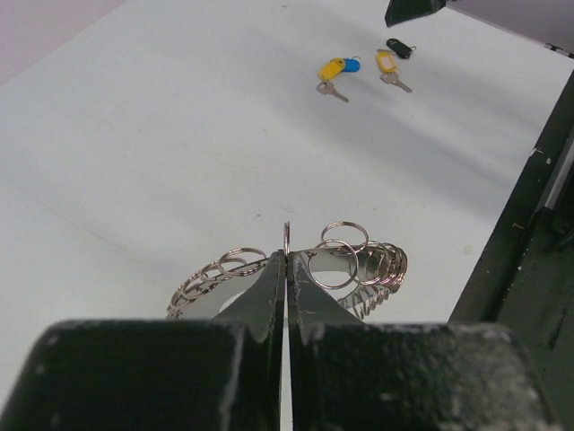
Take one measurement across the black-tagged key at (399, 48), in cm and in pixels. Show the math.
Physical size ≈ 4.8 cm
Opposite edges: (386, 41), (410, 55)
Size in pixels = √((410 − 386)² + (55 − 41)²) = 28 px
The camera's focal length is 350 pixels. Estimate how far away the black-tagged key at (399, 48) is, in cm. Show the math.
Distance from the camera = focal length × physical size / size in pixels = 350 × 4.8 / 28 = 60.0 cm
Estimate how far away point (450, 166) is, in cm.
47.6
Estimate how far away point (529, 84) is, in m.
0.549
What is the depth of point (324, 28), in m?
0.596
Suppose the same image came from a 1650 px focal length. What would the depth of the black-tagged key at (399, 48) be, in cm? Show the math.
Distance from the camera = focal length × physical size / size in pixels = 1650 × 4.8 / 28 = 282.9 cm
